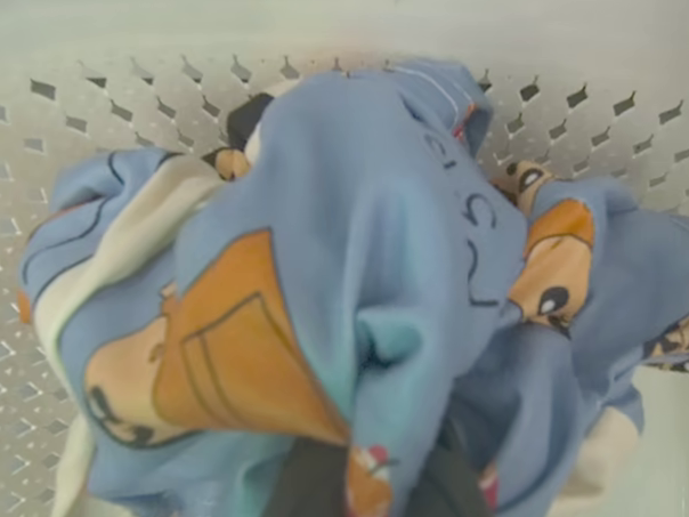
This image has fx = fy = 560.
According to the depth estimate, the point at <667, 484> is 190 mm from the camera.
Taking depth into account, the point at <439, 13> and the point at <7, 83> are 91 mm apart.
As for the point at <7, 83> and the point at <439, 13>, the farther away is the point at <7, 83>.
